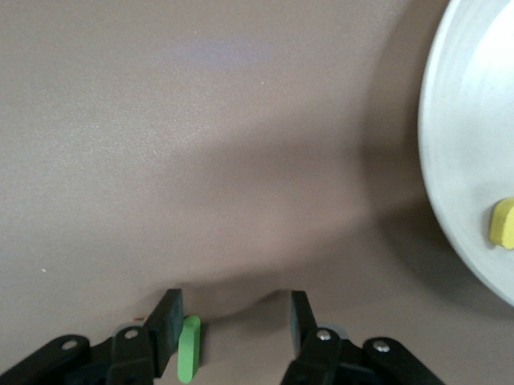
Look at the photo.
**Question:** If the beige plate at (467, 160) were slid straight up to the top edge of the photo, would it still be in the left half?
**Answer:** No.

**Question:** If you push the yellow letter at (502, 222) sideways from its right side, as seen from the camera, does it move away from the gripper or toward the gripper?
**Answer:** Toward the gripper.

